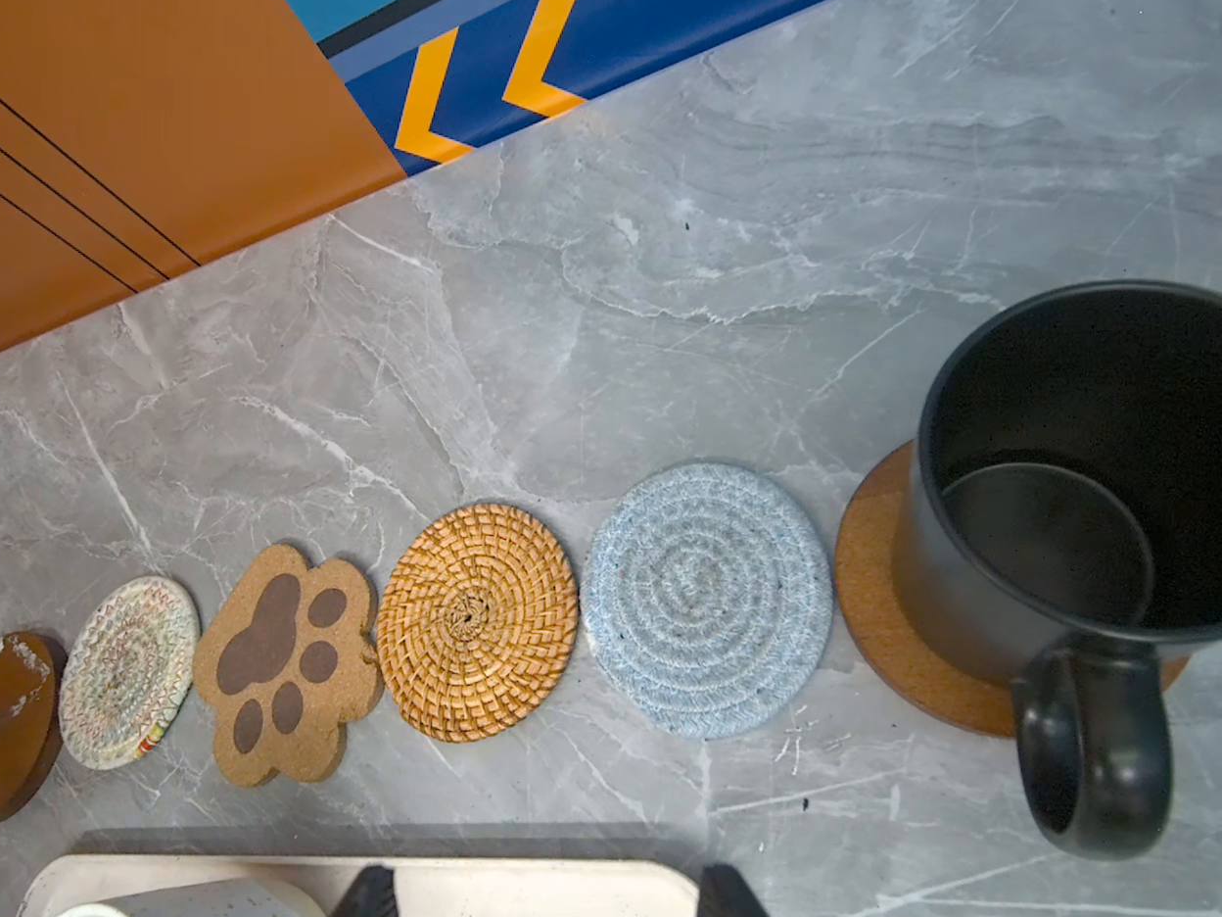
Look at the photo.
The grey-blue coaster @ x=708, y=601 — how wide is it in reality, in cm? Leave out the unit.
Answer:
10.5
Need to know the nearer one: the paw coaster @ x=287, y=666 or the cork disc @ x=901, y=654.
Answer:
cork disc
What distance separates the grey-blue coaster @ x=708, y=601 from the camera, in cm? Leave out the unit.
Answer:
27.3
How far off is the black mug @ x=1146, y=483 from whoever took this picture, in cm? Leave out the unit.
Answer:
20.4
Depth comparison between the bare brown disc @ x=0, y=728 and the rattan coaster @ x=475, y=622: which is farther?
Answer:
bare brown disc
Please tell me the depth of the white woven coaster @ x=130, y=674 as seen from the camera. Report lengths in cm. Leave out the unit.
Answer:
38.7
